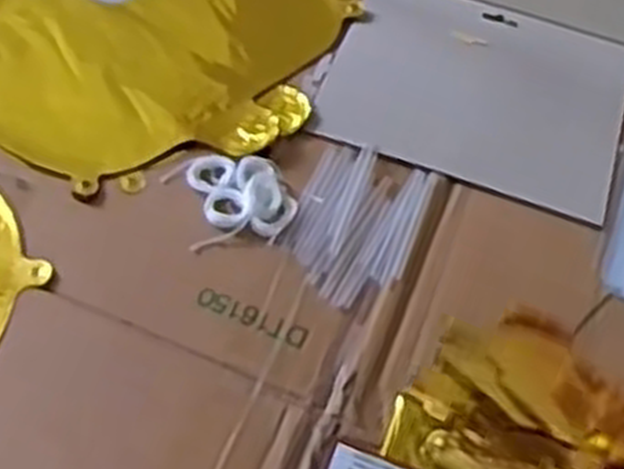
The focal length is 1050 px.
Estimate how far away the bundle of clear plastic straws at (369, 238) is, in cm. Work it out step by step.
Edge pixels: (375, 156), (320, 296)
Actual span ≈ 8.9 cm
Apparent span = √((375 - 320)² + (296 - 156)²) = 150 px
Depth = focal length × actual span / apparent span = 1050 × 8.9 / 150 = 62.3 cm
